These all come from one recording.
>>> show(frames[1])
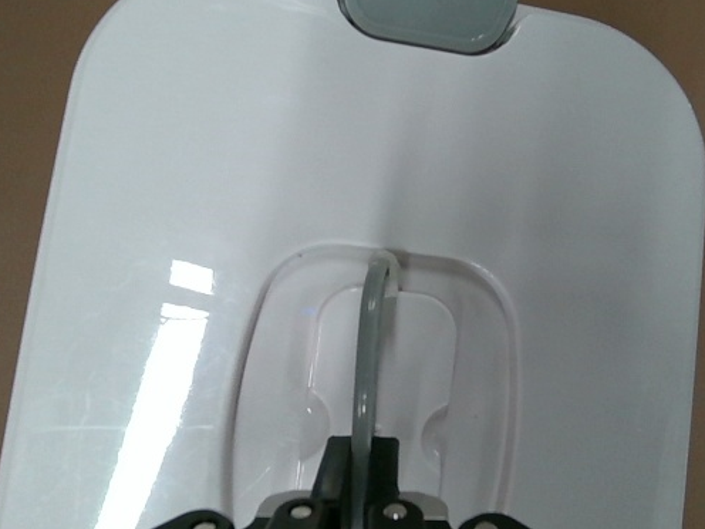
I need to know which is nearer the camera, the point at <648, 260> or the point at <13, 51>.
The point at <648, 260>.
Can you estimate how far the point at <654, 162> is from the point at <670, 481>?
4.4 inches.
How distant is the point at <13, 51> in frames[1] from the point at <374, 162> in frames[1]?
9.8 inches.
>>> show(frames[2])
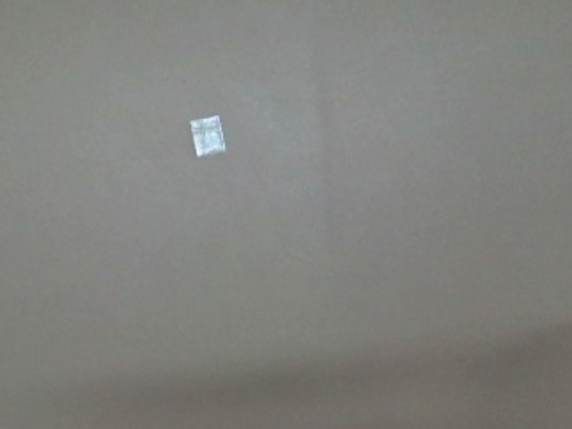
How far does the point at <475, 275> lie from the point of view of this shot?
22.3 inches.
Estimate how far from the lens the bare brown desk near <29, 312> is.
21.7 inches.
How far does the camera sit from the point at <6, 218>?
21.7 inches.
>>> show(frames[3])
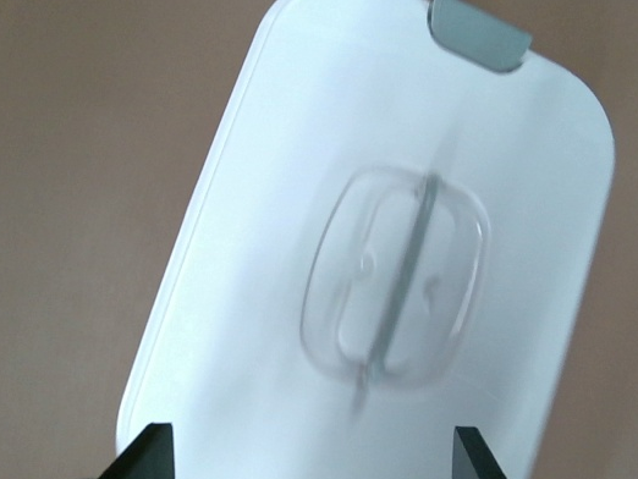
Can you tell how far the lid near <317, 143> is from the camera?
10.1 inches.
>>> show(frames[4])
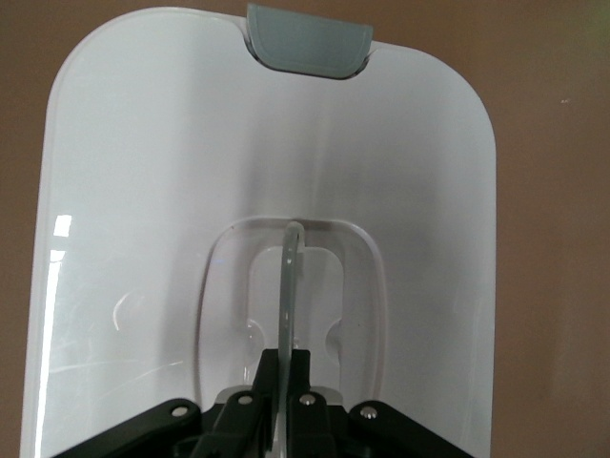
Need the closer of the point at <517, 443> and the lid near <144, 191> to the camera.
The lid near <144, 191>.
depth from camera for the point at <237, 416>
4.3 inches.
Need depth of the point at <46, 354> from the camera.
6.1 inches.
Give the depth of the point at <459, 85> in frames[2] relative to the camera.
22.2 inches.
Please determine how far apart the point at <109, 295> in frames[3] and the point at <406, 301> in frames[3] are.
9.3 inches.
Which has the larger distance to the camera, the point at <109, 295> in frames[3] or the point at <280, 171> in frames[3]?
The point at <109, 295> in frames[3].
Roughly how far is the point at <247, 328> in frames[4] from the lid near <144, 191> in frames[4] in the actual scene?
3.3 inches.
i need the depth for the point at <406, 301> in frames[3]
10.5 inches.
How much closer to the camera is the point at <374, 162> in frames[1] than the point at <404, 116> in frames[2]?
14.3 inches.
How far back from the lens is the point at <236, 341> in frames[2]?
22.0 inches.
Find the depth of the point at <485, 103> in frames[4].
14.8 inches.
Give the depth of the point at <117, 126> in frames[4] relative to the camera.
6.7 inches.
